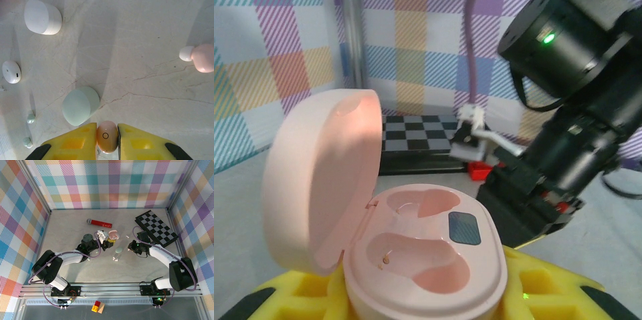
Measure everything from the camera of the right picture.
Question: Work out whether the surface at <555, 142> or the pink charging case at pixel <428, 260> is the more distant one.
A) the surface at <555, 142>
B) the pink charging case at pixel <428, 260>
Answer: A

Question: How far away from the viewer does the surface at <535, 151> sit?
A) 0.215 m
B) 1.006 m
C) 0.465 m
Answer: A

Question: The surface at <428, 232> vs the surface at <360, 157>, which is nearer the lens?
A) the surface at <428, 232>
B) the surface at <360, 157>
Answer: A

Question: Judge whether the surface at <462, 96> lies more than 1 m away from the camera.
A) No
B) Yes
Answer: A

Question: How far away does the surface at <405, 237> sit from the point where this was shot?
A) 0.069 m
B) 0.035 m
C) 0.137 m
D) 0.018 m
Answer: A

Question: how far is it the surface at <462, 96> to the pink charging case at pixel <428, 260>
A) 0.366 m
B) 2.037 m
C) 1.149 m
D) 0.649 m
Answer: D

Question: Along the viewing direction, how far away is the surface at <530, 155>?
A) 0.468 m
B) 0.217 m
C) 1.010 m
Answer: B

Question: How far is it from the surface at <530, 155> over to the surface at <555, 142>?
Answer: 0.021 m

